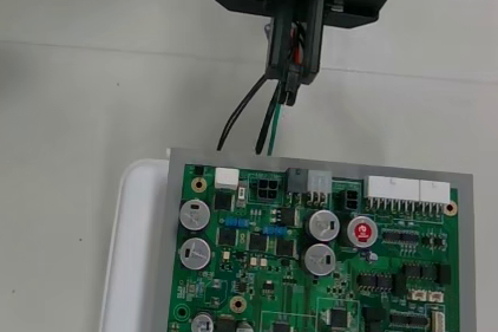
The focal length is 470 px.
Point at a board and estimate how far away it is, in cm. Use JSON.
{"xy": [261, 316], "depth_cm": 27.2}
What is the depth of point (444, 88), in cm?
45.8
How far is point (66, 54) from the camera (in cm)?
47.8
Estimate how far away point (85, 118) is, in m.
0.461
